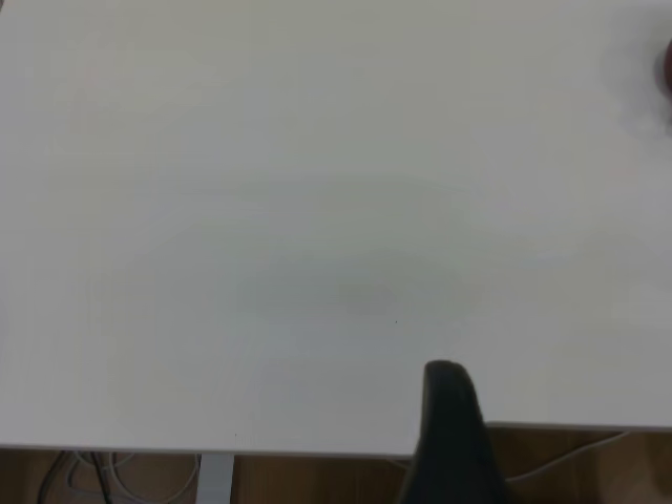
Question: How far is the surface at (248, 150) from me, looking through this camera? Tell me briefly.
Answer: In this image, the depth of the surface at (248, 150) is roughly 21.6 inches.

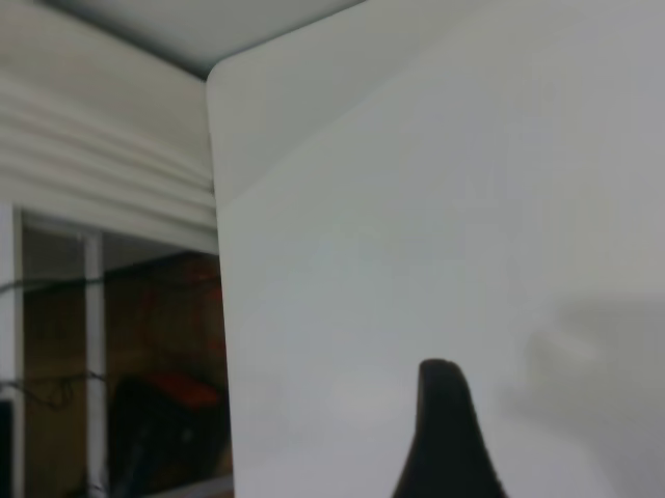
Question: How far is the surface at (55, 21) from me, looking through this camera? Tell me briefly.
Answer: In this image, the depth of the surface at (55, 21) is roughly 23.1 inches.

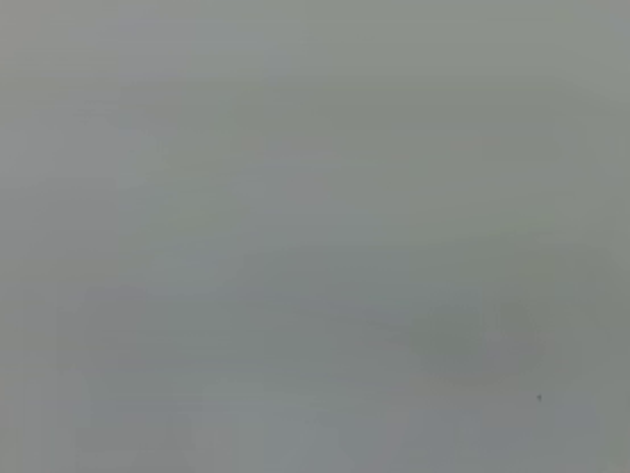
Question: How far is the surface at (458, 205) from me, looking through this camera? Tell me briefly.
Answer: In this image, the depth of the surface at (458, 205) is roughly 20.3 inches.

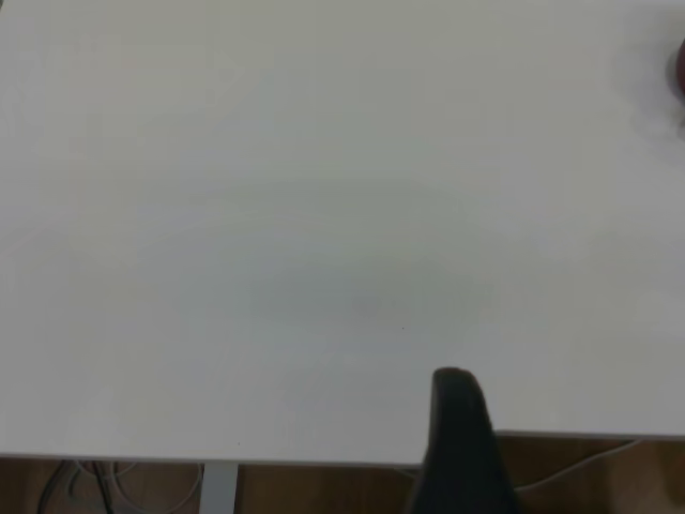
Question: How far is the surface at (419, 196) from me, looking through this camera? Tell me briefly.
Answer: In this image, the depth of the surface at (419, 196) is roughly 21.0 inches.

